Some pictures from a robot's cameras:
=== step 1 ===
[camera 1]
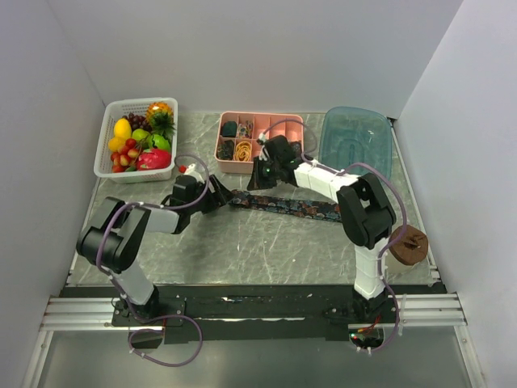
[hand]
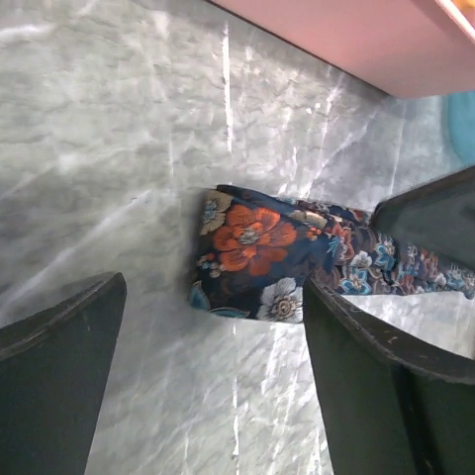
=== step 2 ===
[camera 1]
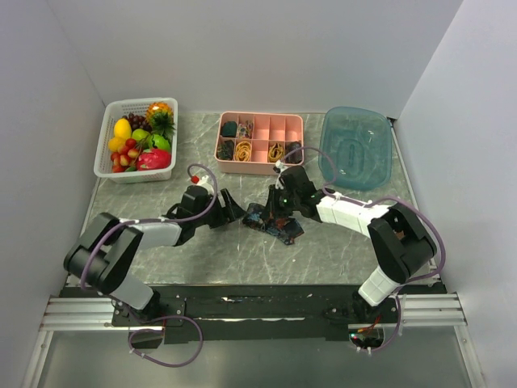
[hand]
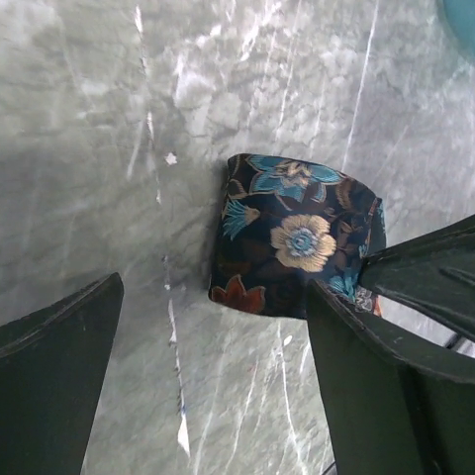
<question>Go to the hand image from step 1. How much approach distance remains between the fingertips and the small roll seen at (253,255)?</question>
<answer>Approximately 1.5 centimeters</answer>
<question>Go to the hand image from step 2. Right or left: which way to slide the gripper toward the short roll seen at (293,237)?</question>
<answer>Right</answer>
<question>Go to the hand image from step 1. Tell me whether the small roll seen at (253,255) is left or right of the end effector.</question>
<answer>Right</answer>
